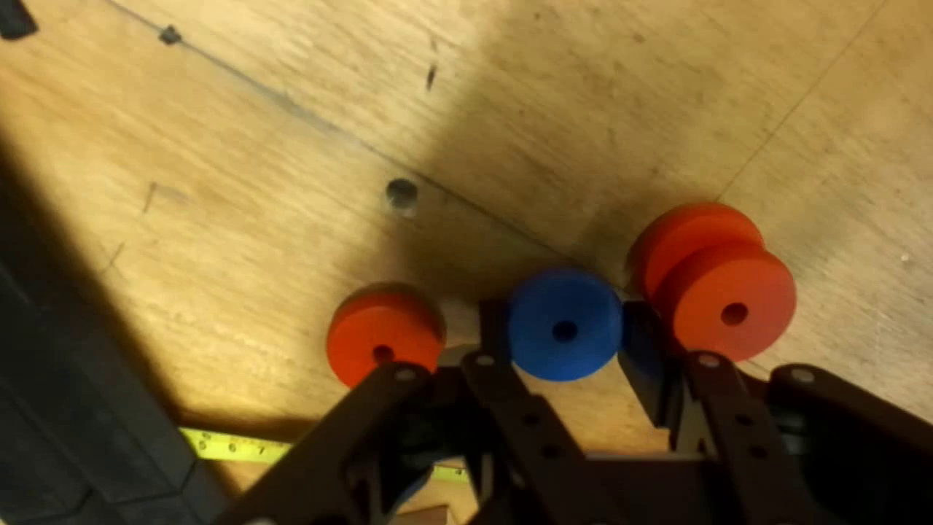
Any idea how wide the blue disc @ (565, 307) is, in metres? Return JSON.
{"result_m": 0.033}
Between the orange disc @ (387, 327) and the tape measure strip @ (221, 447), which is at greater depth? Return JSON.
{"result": "tape measure strip"}
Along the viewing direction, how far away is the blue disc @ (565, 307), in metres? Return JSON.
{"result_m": 0.151}
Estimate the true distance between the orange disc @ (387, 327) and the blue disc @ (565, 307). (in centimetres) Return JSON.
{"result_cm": 5.2}
